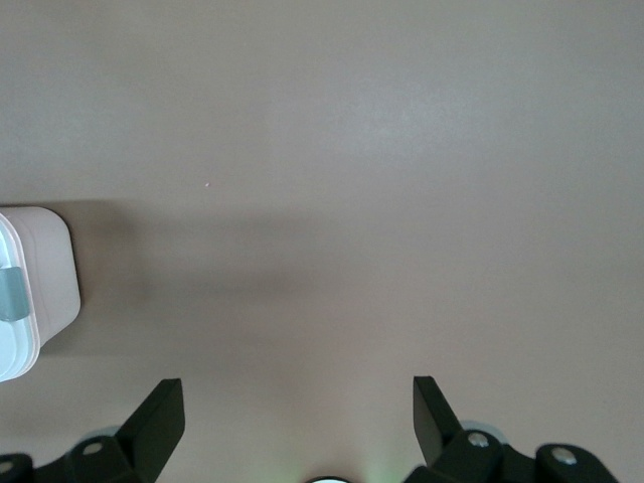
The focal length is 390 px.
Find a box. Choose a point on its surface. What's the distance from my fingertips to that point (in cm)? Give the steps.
Where the fingertips would meet: pixel (298, 384), depth ≈ 16.4 cm
Box: pixel (40, 272), depth ≈ 51.2 cm
Ahead = object depth − fingertip depth = 51.2 − 16.4 = 34.8 cm
Right of the fingertips ≈ -36.6 cm
Down from the fingertips ≈ -2.1 cm
Straight-line distance = √(ahead² + right² + down²) = √(34.8² + (-36.6)² + (-2.1)²) = 50.5 cm
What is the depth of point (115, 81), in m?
0.558
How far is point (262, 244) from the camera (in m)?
0.603
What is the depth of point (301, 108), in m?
0.559
